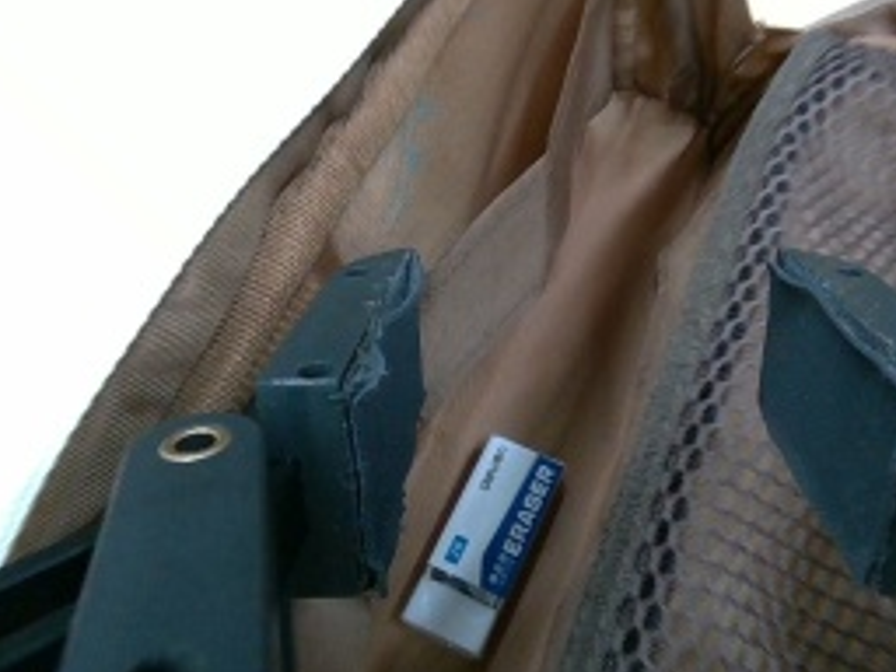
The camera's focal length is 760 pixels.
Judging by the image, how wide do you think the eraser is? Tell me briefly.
Approximately 1.7 cm.
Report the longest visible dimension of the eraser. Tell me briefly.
Around 4.2 cm long.
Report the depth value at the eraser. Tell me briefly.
Its depth is about 15.7 cm.
